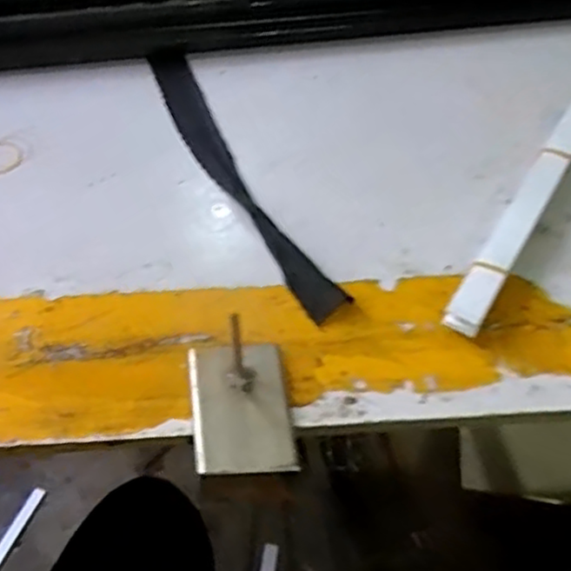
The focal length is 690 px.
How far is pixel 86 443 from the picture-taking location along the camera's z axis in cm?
38.1

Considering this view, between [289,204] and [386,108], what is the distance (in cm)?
13.8

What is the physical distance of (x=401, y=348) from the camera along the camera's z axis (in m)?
0.442

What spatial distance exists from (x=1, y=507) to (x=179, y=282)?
794 mm

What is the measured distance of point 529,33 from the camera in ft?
2.157

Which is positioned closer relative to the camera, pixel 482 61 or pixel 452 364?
pixel 452 364

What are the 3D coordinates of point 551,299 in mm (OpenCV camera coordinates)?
(169, 10, 480)

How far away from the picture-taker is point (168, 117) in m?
0.562

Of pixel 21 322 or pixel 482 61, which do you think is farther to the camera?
pixel 482 61

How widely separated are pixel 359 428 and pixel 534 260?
18.4 cm

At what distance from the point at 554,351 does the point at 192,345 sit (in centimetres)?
22.3

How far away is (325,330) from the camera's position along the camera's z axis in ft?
1.470

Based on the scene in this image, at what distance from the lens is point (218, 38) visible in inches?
24.94

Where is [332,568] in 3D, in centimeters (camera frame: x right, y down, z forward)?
(6.6, 42.5, 104.6)

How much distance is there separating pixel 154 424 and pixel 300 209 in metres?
0.209

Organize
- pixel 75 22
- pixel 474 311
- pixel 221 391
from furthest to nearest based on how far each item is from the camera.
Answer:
pixel 75 22 → pixel 474 311 → pixel 221 391

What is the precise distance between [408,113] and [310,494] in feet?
2.195

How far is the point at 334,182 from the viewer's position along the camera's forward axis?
546mm

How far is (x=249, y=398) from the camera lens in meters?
0.404

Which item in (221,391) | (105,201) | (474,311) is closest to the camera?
(221,391)

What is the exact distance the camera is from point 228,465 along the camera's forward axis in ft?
1.230

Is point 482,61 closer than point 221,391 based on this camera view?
No

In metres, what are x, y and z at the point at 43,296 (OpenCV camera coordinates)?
(-0.164, 0.008, 0.446)
